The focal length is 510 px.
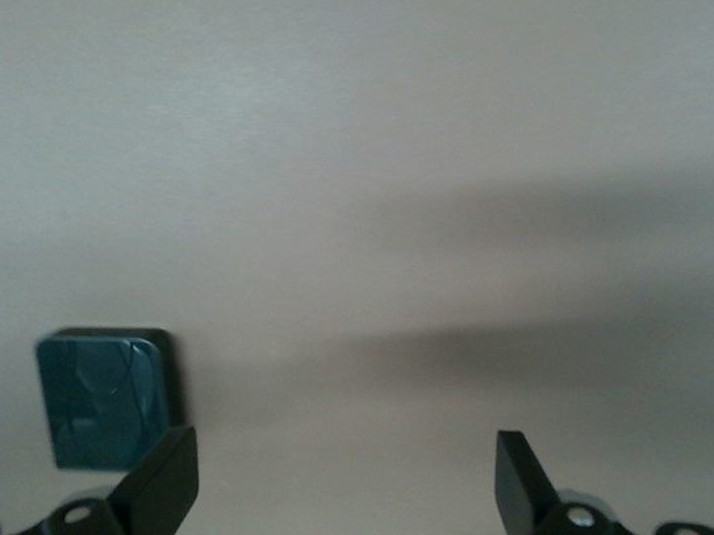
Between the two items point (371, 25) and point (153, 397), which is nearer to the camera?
point (371, 25)

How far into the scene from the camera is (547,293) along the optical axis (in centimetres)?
25.4

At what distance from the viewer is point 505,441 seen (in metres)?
0.136

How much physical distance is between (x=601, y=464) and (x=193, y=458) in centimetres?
22.1

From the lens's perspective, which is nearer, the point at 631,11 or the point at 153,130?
the point at 631,11

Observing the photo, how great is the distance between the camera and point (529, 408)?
0.882 feet

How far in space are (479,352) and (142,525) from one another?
186 millimetres

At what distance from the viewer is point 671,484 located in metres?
0.267

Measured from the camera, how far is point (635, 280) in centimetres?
24.7

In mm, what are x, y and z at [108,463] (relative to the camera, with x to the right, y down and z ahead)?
(-140, 111, 296)

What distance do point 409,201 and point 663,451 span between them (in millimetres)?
191

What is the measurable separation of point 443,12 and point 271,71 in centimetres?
8.7

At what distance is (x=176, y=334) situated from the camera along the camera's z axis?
0.945ft

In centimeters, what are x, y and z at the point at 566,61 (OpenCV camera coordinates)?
(9.8, -9.7, 23.0)

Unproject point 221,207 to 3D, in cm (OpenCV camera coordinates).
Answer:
(-7.0, -3.2, 26.9)

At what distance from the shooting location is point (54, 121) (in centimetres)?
27.1

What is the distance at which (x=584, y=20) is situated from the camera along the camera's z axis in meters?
0.225

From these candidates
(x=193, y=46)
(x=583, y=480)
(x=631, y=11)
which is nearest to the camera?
(x=631, y=11)

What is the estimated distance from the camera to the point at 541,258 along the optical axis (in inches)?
9.88

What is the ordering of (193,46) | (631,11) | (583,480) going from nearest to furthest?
(631,11) → (193,46) → (583,480)

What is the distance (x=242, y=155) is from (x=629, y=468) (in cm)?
26.4

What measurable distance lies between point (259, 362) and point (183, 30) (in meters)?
0.175

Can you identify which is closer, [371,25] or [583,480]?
[371,25]
